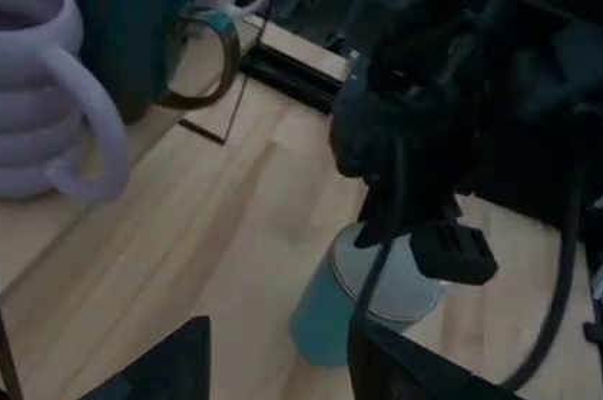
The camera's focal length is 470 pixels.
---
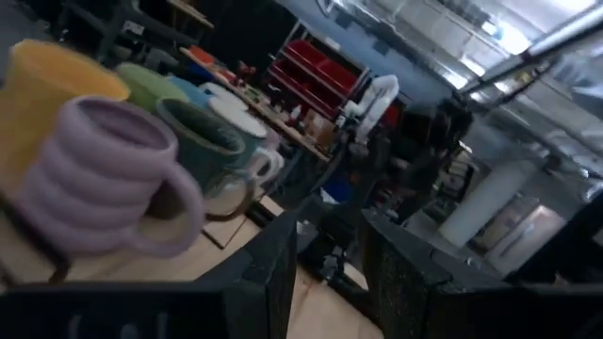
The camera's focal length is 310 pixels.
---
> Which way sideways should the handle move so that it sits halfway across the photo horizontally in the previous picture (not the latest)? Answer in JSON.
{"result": "right"}
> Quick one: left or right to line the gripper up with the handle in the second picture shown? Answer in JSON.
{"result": "left"}
